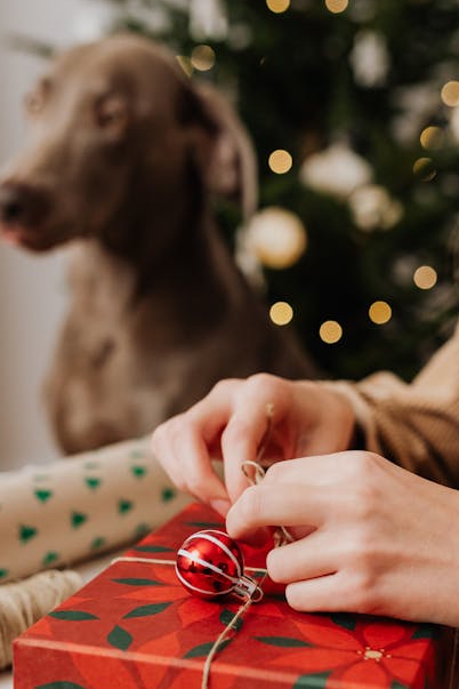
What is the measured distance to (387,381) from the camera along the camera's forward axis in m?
1.11

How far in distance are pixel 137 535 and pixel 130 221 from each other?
0.83 meters

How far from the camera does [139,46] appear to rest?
1779 mm

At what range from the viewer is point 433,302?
2.35m

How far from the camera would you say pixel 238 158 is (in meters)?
1.80

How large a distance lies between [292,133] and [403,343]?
1.60ft

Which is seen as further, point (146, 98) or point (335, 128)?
point (335, 128)

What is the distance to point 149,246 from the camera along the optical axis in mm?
1833

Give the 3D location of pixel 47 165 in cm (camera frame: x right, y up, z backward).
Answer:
(-29, 28, -174)

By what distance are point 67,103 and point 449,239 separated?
0.84m

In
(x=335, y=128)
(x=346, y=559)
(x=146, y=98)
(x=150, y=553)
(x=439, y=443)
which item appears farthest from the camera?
(x=335, y=128)

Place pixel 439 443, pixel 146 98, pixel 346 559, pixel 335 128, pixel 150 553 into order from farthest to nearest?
1. pixel 335 128
2. pixel 146 98
3. pixel 439 443
4. pixel 150 553
5. pixel 346 559

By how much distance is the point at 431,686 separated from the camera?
0.60 m

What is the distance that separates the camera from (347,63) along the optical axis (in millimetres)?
2144

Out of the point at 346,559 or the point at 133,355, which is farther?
the point at 133,355

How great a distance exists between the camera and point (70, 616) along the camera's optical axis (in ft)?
2.10

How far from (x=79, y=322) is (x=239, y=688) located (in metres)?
1.42

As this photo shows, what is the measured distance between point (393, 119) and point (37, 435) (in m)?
1.53

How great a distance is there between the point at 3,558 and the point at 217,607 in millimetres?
358

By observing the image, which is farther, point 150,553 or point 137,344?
point 137,344

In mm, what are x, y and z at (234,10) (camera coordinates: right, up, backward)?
(11, 638, -2126)

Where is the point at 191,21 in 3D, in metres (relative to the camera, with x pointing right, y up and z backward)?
(-0.07, 0.63, -2.17)

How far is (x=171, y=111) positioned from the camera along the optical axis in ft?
5.85
